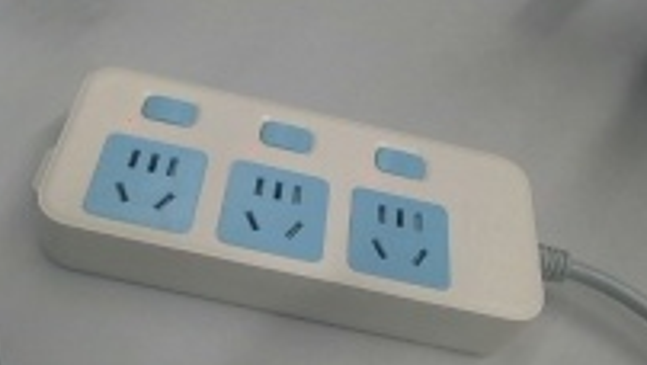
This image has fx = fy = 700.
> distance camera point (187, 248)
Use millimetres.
211 millimetres
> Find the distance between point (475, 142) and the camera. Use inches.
12.3 inches
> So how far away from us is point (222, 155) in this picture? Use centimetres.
23.6 centimetres
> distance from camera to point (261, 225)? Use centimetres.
22.2 centimetres
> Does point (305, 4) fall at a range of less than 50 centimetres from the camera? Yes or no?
yes
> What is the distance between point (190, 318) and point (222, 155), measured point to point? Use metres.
0.056 metres
